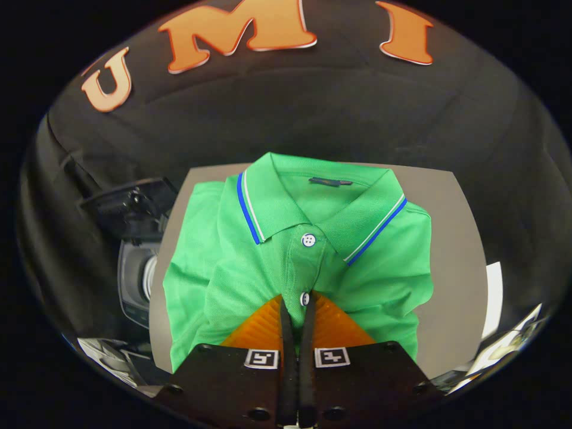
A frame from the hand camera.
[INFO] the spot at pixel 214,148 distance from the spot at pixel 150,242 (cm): 42.4
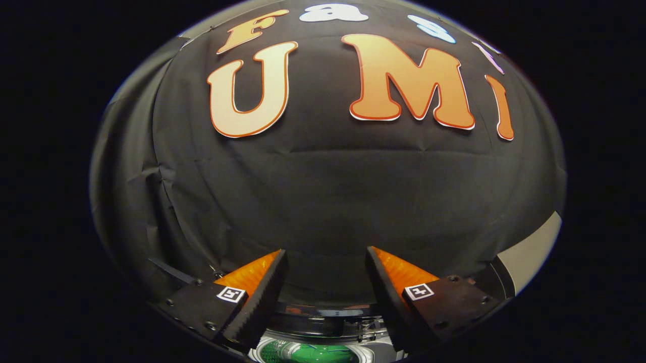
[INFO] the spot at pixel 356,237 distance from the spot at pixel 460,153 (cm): 39.4
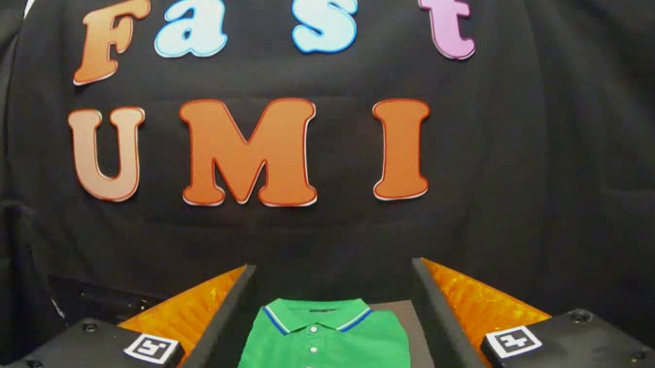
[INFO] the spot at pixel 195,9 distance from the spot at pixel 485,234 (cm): 135.8
